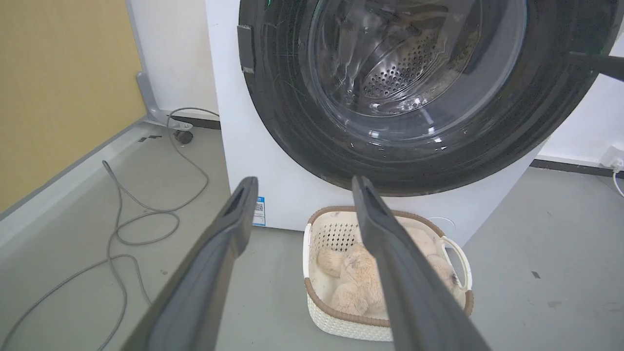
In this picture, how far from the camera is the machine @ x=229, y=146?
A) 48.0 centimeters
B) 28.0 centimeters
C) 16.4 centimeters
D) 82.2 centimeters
A

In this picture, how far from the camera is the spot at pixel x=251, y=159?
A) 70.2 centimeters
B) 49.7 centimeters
B

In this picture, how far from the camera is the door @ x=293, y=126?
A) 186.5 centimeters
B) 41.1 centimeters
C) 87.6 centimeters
B

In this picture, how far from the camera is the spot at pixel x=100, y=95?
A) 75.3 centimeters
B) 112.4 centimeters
A

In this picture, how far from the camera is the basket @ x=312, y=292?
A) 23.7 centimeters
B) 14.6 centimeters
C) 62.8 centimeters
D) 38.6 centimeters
D

